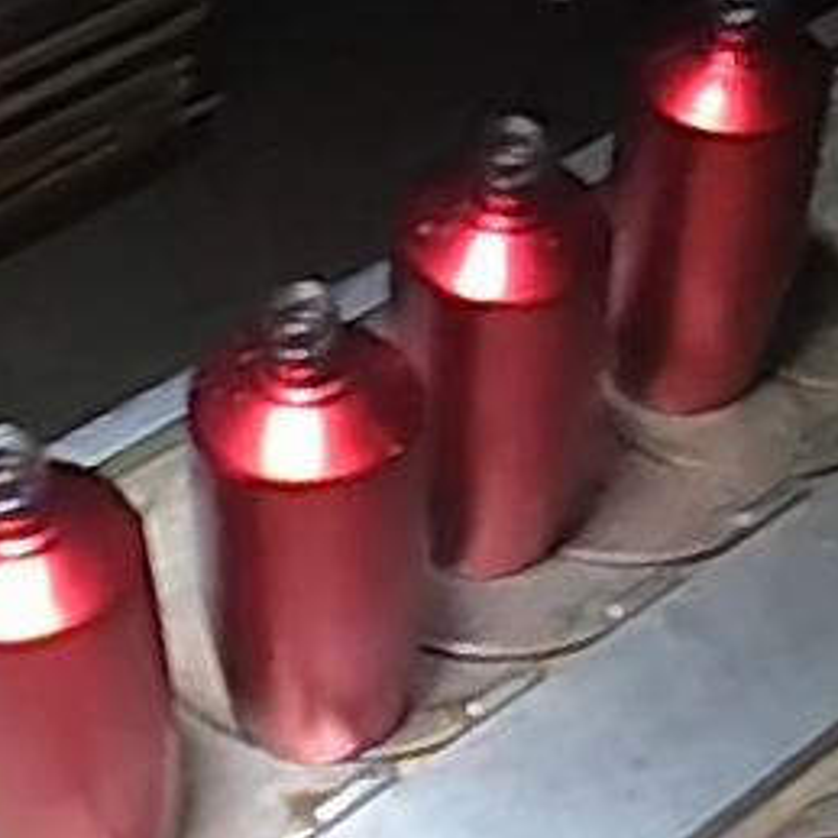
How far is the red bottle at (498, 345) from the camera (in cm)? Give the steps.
Endpoints: (498, 119), (498, 578)
True span ≈ 17.6 cm
Span in the image = 578 - 119 = 459 px
Focal length ≈ 1930 px
Distance from the camera = focal length * true span / span in the image = 1930 * 17.6 / 459 = 74.0 cm
